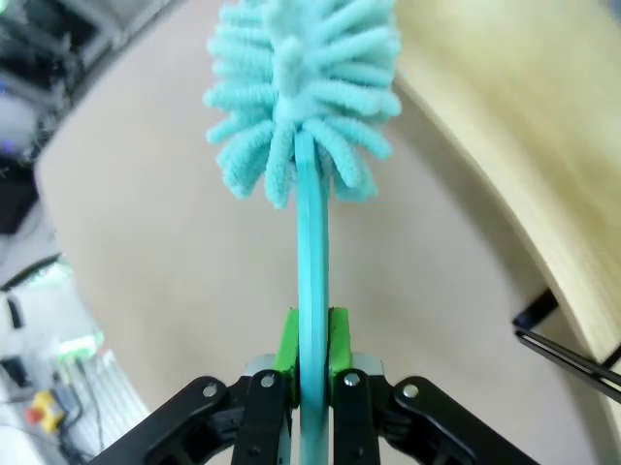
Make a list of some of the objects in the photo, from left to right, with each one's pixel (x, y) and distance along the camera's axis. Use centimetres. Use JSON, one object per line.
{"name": "yellow and red object", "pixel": [45, 411], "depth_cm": 55.5}
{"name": "light wooden board", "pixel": [528, 92], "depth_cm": 16.6}
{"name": "black metal bracket", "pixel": [600, 376], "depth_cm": 14.0}

